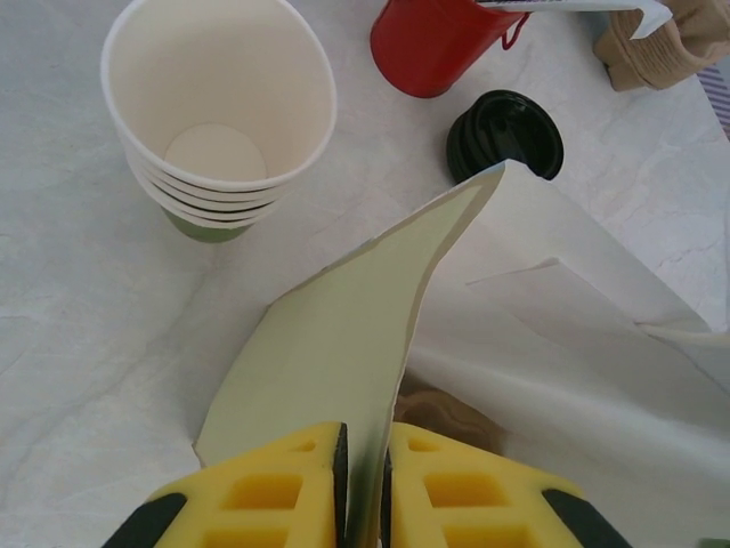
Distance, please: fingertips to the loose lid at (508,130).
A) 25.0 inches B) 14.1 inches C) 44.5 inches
B) 14.1 inches
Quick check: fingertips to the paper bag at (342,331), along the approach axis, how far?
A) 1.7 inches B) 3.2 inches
A) 1.7 inches
